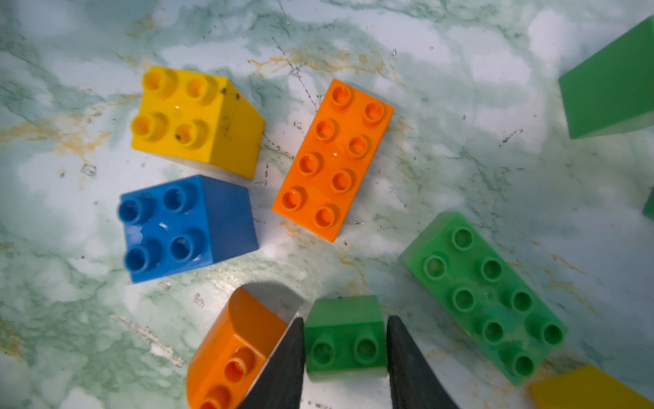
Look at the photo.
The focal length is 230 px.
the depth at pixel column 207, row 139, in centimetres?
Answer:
9 cm
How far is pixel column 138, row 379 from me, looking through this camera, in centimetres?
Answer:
12 cm
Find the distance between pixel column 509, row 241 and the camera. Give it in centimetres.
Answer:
12 cm
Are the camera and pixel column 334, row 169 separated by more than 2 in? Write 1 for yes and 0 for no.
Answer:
1
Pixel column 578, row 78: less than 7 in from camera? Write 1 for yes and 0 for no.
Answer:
1
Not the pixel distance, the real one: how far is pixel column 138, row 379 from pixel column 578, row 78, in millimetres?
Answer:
262 mm
